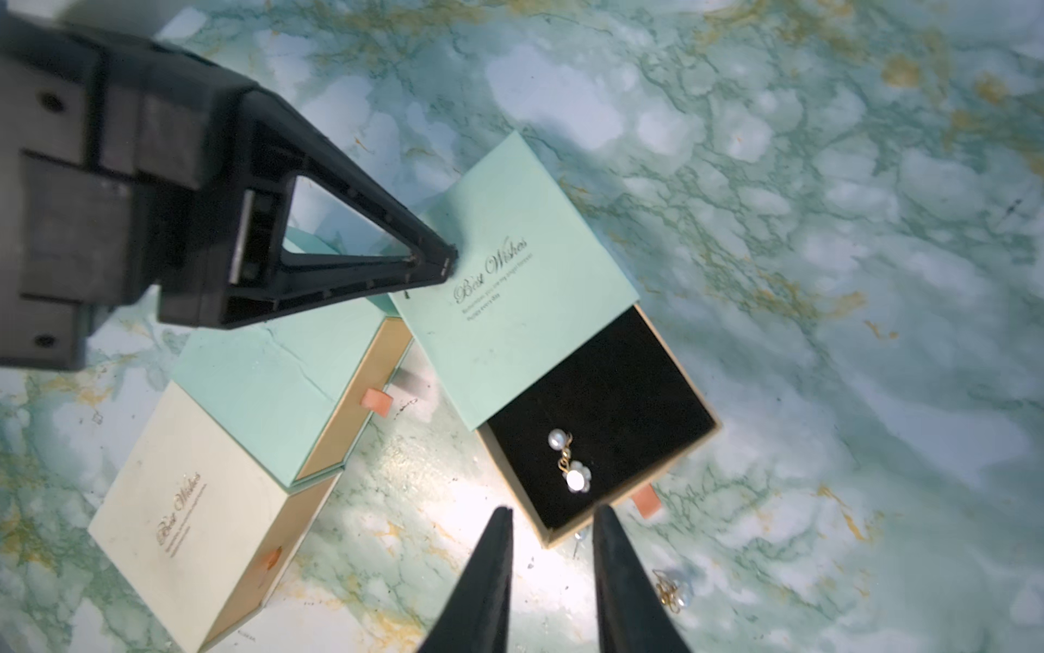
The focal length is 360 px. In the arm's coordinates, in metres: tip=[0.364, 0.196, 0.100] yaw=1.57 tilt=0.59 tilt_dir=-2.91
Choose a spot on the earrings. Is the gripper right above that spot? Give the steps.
Earrings: at (570, 463)
Spot straight below the gripper: (566, 463)
Error right in the picture ≈ 0.002 m
Error up in the picture ≈ 0.000 m
Picture right, in the arm's axes = (cos(yaw), sin(yaw)) = (cos(1.57), sin(1.57)) = (0.001, 1.000)
Picture up, in the arm's axes = (-sin(yaw), cos(yaw)) = (-1.000, 0.001)
Move = error right × picture right + error up × picture up = 0.002 × (0.001, 1.000) + 0.000 × (-1.000, 0.001) = (0.000, 0.002) m
New position = tip + move = (0.364, 0.196) + (0.000, 0.002) = (0.364, 0.198) m
Distance to move = √(0.000² + 0.002²) = 0.002 m
Lined up (within 0.02 m)? 0.002 < 0.02, so yes
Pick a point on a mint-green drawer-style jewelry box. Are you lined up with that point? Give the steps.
Mint-green drawer-style jewelry box: at (520, 272)
Spot straight below the gripper: (566, 463)
Error right in the picture ≈ -0.019 m
Error up in the picture ≈ 0.077 m
Picture right, in the arm's axes = (cos(yaw), sin(yaw)) = (cos(1.57), sin(1.57)) = (0.001, 1.000)
Picture up, in the arm's axes = (-sin(yaw), cos(yaw)) = (-1.000, 0.001)
Move = error right × picture right + error up × picture up = -0.019 × (0.001, 1.000) + 0.077 × (-1.000, 0.001) = (-0.077, -0.019) m
New position = tip + move = (0.364, 0.196) + (-0.077, -0.019) = (0.287, 0.177) m
Distance to move = √((-0.077)² + (-0.019)²) = 0.079 m
Lined up (within 0.02 m)? 0.079 ≥ 0.02, so no
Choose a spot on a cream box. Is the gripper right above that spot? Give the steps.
Cream box: at (187, 510)
Spot straight below the gripper: (566, 463)
Error right in the picture ≈ -0.190 m
Error up in the picture ≈ -0.030 m
Picture right, in the arm's axes = (cos(yaw), sin(yaw)) = (cos(1.57), sin(1.57)) = (0.001, 1.000)
Picture up, in the arm's axes = (-sin(yaw), cos(yaw)) = (-1.000, 0.001)
Move = error right × picture right + error up × picture up = -0.190 × (0.001, 1.000) + (-0.030) × (-1.000, 0.001) = (0.030, -0.190) m
New position = tip + move = (0.364, 0.196) + (0.030, -0.190) = (0.394, 0.006) m
Distance to move = √(0.030² + (-0.190)²) = 0.192 m
Lined up (within 0.02 m)? 0.192 ≥ 0.02, so no
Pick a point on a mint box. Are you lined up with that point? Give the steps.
Mint box: at (272, 390)
Spot straight below the gripper: (566, 463)
Error right in the picture ≈ -0.144 m
Error up in the picture ≈ 0.026 m
Picture right, in the arm's axes = (cos(yaw), sin(yaw)) = (cos(1.57), sin(1.57)) = (0.001, 1.000)
Picture up, in the arm's axes = (-sin(yaw), cos(yaw)) = (-1.000, 0.001)
Move = error right × picture right + error up × picture up = -0.144 × (0.001, 1.000) + 0.026 × (-1.000, 0.001) = (-0.026, -0.144) m
New position = tip + move = (0.364, 0.196) + (-0.026, -0.144) = (0.338, 0.052) m
Distance to move = √((-0.026)² + (-0.144)²) = 0.146 m
Lined up (within 0.02 m)? 0.146 ≥ 0.02, so no
